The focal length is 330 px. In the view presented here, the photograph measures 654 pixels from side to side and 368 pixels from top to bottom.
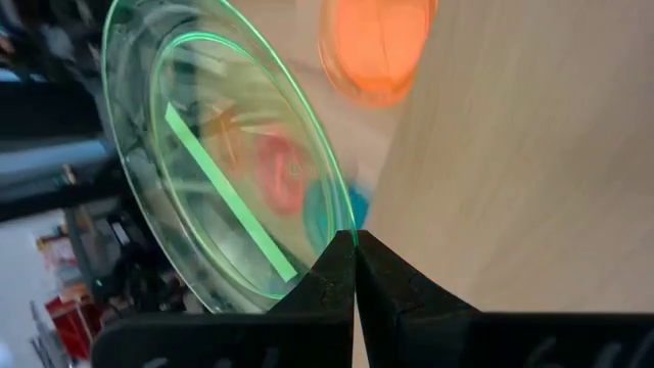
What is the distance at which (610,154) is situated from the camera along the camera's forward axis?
230 mm

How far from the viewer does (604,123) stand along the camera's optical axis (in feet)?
0.747

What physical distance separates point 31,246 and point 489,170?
354.4 centimetres

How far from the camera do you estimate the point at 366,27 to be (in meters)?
0.356

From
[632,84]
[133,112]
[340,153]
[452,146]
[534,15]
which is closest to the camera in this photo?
[133,112]

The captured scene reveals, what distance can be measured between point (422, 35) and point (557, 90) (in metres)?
0.126

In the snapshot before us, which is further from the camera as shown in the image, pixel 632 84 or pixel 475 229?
pixel 475 229

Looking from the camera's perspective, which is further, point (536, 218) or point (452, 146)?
point (452, 146)

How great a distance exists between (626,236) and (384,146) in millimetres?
222

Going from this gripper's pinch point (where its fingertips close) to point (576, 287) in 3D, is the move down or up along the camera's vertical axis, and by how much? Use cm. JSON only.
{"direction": "down", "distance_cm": 6.4}

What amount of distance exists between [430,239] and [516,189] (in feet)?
0.362

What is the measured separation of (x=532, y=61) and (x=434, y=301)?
0.853 feet

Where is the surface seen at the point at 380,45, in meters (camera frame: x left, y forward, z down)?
(-0.059, 0.349, -0.148)

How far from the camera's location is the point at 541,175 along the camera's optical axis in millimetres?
266

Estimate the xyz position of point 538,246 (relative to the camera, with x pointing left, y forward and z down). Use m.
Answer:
(-0.183, 0.282, 0.052)

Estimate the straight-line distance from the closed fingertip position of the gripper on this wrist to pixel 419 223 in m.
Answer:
0.280

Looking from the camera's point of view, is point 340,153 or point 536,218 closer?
point 536,218

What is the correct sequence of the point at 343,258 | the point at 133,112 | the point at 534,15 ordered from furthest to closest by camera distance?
the point at 534,15 > the point at 133,112 > the point at 343,258

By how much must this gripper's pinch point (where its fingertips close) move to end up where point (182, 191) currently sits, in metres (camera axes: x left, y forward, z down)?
(0.083, 0.060, -0.016)

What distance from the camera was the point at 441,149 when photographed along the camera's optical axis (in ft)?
1.071

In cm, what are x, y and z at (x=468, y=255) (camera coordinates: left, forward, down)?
(-14.6, 33.5, 6.9)

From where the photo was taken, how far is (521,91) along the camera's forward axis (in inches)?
10.27

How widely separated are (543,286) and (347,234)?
10.69 inches

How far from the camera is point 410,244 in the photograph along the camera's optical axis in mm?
391

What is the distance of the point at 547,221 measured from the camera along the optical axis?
0.271 metres

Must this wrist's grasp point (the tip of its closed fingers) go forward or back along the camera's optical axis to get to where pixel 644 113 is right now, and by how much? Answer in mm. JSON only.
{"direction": "forward", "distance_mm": 103}

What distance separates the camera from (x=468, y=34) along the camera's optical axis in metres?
0.280
